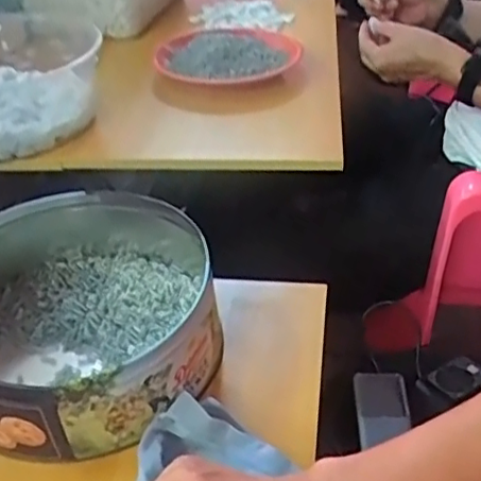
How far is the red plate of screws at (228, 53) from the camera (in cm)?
90.9
